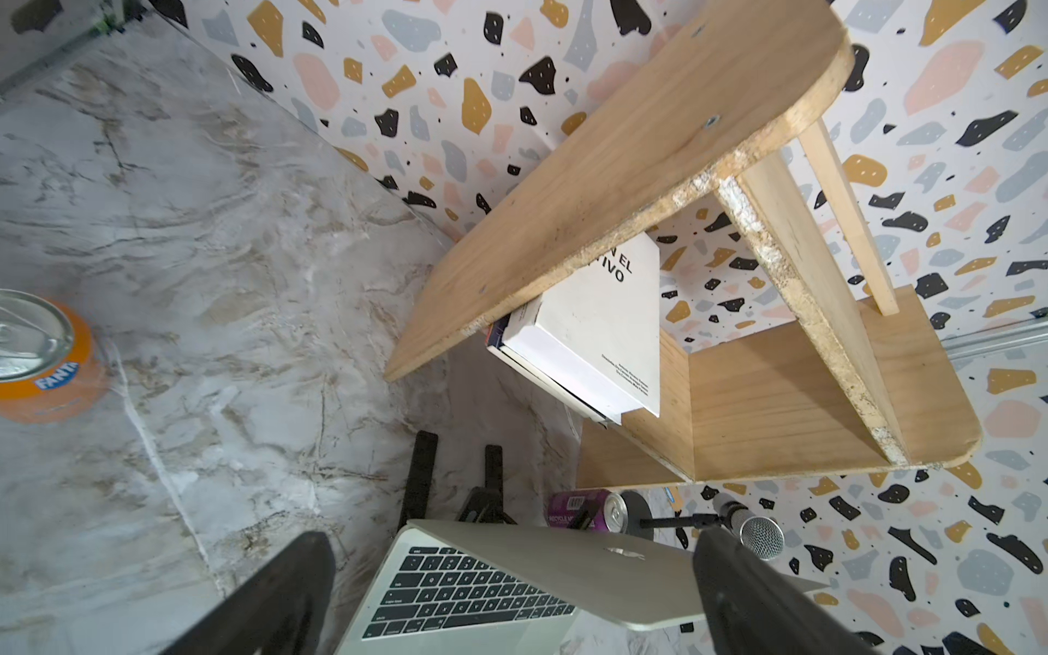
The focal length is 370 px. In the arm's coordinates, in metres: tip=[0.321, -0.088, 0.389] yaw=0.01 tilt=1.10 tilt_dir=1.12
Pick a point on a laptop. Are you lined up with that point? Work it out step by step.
Laptop: pixel (471, 588)
Spot straight below the gripper: (255, 539)
Gap right in the picture ≈ 0.177 m
Gap up in the picture ≈ -0.041 m
Picture right, in the arm's axes = (cos(yaw), sin(yaw)) = (cos(0.01), sin(0.01)) = (1.000, 0.010)
Picture up, in the arm's axes = (-sin(yaw), cos(yaw)) = (-0.010, 1.000)
Move = gap right × picture right + gap up × picture up = 0.177 × (1.000, 0.010) + (-0.041) × (-0.010, 1.000) = (0.177, -0.039) m
New position = tip + move = (0.321, -0.088) + (0.177, -0.039) = (0.498, -0.127) m
Length of the move = √(0.177² + (-0.039)²) = 0.181 m
Lined up (within 0.02 m)? 0.181 ≥ 0.02, so no
